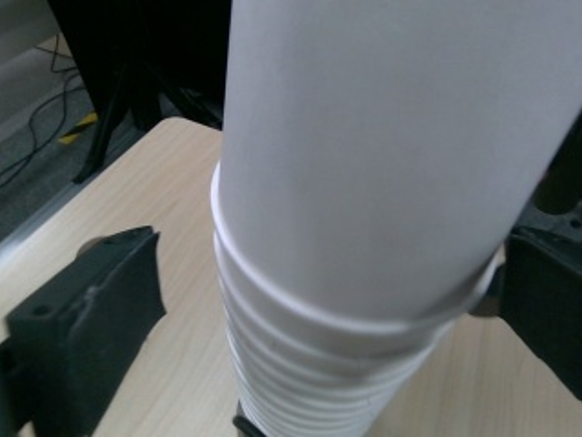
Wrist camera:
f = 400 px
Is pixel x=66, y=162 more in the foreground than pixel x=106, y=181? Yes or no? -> No
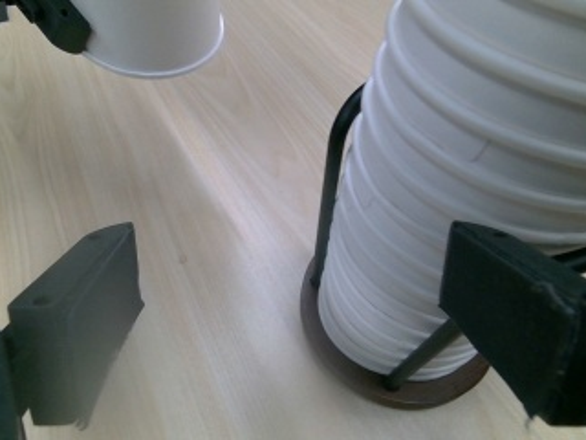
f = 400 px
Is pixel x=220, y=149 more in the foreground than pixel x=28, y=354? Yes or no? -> No
